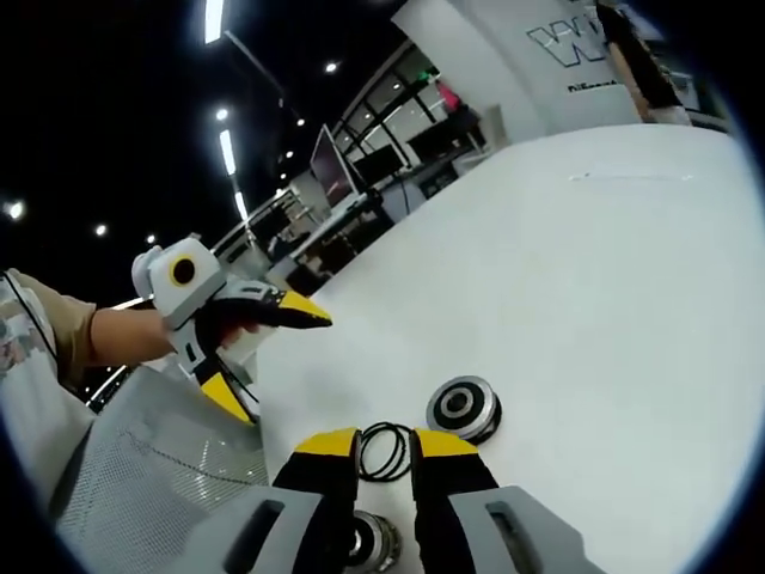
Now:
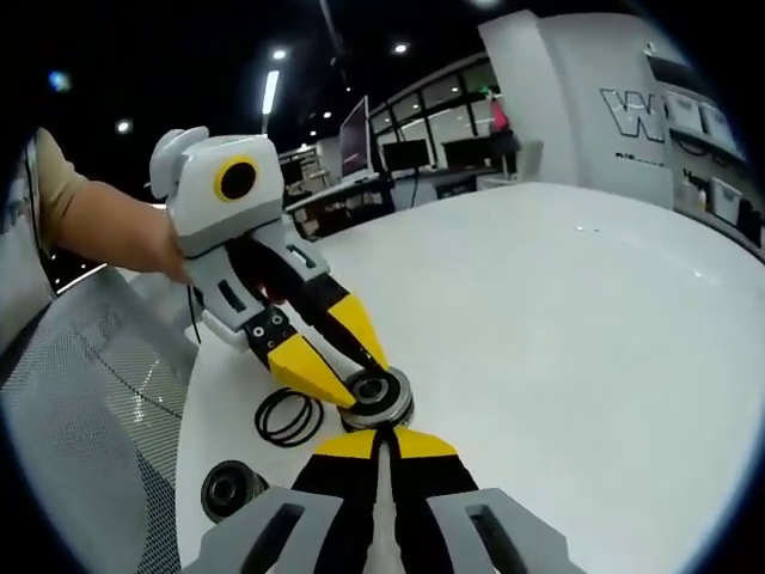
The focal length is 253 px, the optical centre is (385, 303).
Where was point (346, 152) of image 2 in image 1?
[326, 183]
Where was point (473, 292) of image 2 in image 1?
[503, 278]
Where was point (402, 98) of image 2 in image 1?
[352, 113]
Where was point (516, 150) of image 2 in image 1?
[477, 121]
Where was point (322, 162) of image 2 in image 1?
[302, 200]
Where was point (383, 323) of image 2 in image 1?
[433, 337]
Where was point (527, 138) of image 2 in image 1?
[482, 106]
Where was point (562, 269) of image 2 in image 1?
[571, 226]
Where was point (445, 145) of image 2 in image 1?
[410, 142]
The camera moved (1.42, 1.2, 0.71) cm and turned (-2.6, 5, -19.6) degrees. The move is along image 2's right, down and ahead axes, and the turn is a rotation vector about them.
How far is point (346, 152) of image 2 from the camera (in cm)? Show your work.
Same point in image 1: (326, 183)
Lens distortion: too large to triangulate
Estimated depth ≈ 74.3 cm
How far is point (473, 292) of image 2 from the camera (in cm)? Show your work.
Same point in image 1: (503, 278)
Lens distortion: too large to triangulate
Estimated depth ≈ 22.6 cm
